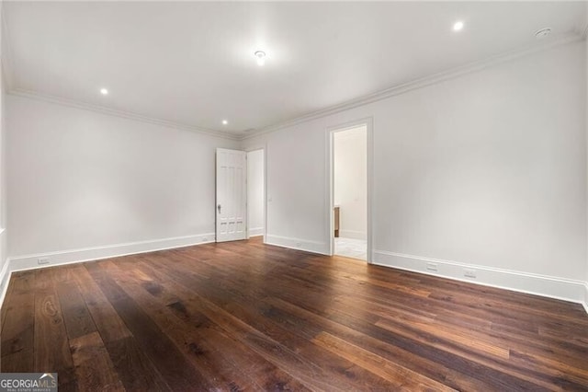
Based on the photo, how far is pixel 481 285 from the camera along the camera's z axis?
125 inches

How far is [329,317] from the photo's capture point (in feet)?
7.86

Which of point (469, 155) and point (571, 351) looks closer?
point (571, 351)

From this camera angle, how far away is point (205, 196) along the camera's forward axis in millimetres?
6270

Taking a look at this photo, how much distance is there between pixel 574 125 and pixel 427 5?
2.15 m

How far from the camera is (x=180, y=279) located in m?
3.54

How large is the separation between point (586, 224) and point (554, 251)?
0.40 meters

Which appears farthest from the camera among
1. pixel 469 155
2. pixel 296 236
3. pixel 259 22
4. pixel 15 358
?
pixel 296 236

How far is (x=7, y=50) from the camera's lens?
284 cm

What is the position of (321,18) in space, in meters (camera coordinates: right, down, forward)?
(0.26, -1.72, 2.39)

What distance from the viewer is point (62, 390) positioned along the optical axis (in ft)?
4.90

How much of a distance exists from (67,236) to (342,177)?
6.43 meters

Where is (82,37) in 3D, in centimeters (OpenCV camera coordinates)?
(-226, -169, 262)

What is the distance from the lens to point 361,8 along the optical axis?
2260 millimetres

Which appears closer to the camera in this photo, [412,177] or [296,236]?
[412,177]

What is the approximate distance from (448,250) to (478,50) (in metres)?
2.57

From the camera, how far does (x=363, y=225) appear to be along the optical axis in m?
6.89

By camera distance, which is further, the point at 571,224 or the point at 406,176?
the point at 406,176

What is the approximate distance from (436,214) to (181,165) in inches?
211

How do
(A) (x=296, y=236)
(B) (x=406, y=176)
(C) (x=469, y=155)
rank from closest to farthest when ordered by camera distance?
(C) (x=469, y=155)
(B) (x=406, y=176)
(A) (x=296, y=236)

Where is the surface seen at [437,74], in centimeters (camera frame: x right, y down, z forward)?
(203, -171, 347)

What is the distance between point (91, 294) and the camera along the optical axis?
2986 mm

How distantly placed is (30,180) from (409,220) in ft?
20.2
